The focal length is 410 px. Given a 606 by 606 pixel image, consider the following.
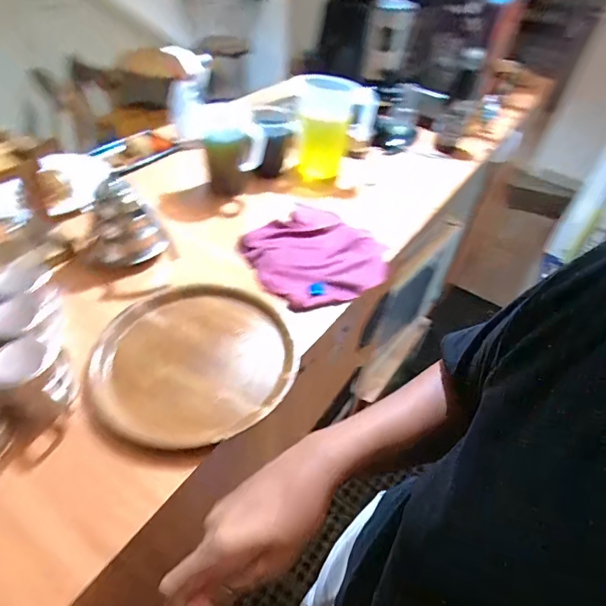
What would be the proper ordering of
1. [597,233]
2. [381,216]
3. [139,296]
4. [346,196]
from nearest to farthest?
[139,296] < [346,196] < [381,216] < [597,233]

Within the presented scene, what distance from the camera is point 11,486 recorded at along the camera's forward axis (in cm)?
47.5

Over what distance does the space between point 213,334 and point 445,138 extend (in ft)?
3.07

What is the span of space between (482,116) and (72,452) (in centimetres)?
136.8

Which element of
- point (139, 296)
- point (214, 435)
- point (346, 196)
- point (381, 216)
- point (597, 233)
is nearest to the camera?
point (214, 435)

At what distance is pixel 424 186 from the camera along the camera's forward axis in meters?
1.32

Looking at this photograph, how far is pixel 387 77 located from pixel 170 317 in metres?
0.99

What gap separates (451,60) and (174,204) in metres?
0.95

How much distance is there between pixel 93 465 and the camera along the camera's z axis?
50.2 cm

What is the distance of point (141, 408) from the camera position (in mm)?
550

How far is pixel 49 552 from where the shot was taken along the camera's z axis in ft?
1.45

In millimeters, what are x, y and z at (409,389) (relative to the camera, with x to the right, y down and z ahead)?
(109, 89, 423)

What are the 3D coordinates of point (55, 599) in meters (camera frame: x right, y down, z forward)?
(-0.248, 0.297, 0.415)

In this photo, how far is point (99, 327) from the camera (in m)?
0.65

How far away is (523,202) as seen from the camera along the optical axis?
8.470 feet

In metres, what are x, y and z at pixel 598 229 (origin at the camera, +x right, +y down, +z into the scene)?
(1.530, -0.381, 2.139)

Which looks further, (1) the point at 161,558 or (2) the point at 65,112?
(2) the point at 65,112

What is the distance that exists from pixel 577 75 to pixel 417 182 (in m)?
1.40

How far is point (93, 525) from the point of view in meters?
0.47

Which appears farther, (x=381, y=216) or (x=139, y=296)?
(x=381, y=216)

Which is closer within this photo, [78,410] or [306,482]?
[306,482]

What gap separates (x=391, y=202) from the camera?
136.2cm

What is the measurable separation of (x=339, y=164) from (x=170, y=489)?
36.79 inches
